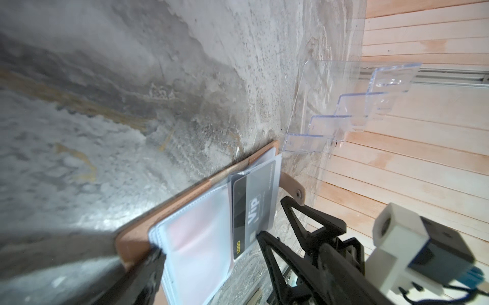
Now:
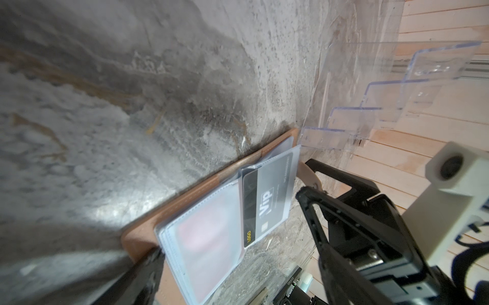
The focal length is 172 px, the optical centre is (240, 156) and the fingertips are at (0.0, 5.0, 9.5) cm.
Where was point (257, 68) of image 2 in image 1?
[247, 87]
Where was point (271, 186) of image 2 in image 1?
[258, 193]
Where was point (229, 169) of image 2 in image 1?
[220, 175]
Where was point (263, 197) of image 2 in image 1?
[251, 204]
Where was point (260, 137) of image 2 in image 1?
[251, 145]
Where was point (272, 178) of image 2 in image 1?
[259, 184]
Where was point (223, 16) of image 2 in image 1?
[220, 48]
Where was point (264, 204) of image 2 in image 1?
[252, 212]
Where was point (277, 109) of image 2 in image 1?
[264, 120]
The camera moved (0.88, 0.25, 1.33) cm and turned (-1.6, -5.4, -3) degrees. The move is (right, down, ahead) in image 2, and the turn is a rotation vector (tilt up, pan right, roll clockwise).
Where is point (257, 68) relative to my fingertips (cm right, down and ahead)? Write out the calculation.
Same point in image 1: (247, 87)
Lens distortion: small
Without the rotation = (247, 87) rotated by (1.6, 5.4, 3) degrees = (267, 82)
Shift in y = 82 - 68 = 14 px
Pixels from centre = 82 - 156 = -74 px
Depth = (focal length · move down - pixels from centre · move ahead) / shift = (172 · 0.25 - (-74) · 1.33) / 14 = (43 - (-98.42)) / 14 = 141.42 / 14 = 10.1 cm
Right of the camera ≈ 1.0 cm
Down from the camera ≈ -4.8 cm
Offset = (right, down, depth) - fingertips = (1.0, -4.8, 10.1) - (0.0, 5.0, 9.5) = (1.0, -9.8, 0.6) cm
If I closed now, would that point be between the fingertips? no
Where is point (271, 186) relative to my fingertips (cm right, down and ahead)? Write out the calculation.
Same point in image 1: (258, 193)
Lens distortion: small
Without the rotation = (258, 193) rotated by (1.6, 5.4, 3) degrees = (273, 190)
Shift in y = 190 - 186 = 4 px, too small to triangulate
Depth by eye ≈ 16.5 cm
Right of the camera ≈ 3.0 cm
Down from the camera ≈ 2.7 cm
Offset = (right, down, depth) - fingertips = (3.0, 2.7, 16.5) - (0.0, 5.0, 9.5) = (3.0, -2.3, 7.0) cm
If I closed now, would that point be between the fingertips? no
